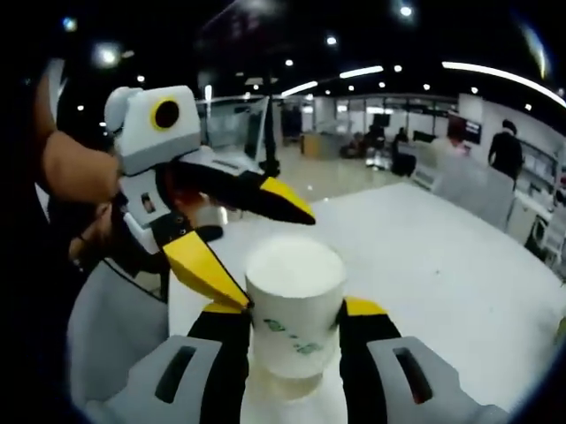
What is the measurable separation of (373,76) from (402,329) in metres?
5.844

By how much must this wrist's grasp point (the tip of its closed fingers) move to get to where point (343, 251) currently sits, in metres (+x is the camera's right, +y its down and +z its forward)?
(0.122, 0.039, 0.334)

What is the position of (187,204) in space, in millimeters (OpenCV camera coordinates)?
(-101, -10, 163)

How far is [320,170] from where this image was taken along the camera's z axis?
4.351 metres

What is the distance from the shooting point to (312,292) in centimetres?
7.3

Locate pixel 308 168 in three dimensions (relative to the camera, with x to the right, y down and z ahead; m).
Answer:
(0.414, -1.155, 4.548)

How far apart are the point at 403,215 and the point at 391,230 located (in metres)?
0.148

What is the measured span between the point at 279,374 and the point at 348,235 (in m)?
0.471

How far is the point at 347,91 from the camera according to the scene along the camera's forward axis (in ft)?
15.362

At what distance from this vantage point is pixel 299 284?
0.077 m

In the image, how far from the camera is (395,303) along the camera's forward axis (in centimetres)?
29.9

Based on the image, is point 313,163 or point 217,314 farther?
point 313,163

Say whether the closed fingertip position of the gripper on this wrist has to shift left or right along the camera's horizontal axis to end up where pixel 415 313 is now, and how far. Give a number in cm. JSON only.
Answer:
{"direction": "right", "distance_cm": 22.9}

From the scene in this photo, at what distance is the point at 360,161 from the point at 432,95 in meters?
3.156

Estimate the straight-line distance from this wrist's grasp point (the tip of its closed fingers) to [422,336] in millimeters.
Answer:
289

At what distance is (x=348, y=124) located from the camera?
510.4 cm

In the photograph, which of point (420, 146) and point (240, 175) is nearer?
point (240, 175)

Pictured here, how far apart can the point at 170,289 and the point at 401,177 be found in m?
4.644

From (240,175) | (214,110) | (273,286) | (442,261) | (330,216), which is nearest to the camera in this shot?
(273,286)

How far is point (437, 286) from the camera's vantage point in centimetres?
31.2

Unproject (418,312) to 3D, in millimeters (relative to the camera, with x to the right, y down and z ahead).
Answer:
(249, 192, 267)

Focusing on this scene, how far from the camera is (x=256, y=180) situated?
0.485ft

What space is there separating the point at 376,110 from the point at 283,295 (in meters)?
6.045

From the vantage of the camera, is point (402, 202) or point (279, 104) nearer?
point (402, 202)

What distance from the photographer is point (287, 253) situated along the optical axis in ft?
0.329

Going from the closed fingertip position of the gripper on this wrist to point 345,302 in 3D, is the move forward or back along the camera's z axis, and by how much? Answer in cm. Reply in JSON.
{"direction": "back", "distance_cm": 3.5}

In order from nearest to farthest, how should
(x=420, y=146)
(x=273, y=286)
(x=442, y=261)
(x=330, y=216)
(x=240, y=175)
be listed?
(x=273, y=286) → (x=240, y=175) → (x=442, y=261) → (x=330, y=216) → (x=420, y=146)
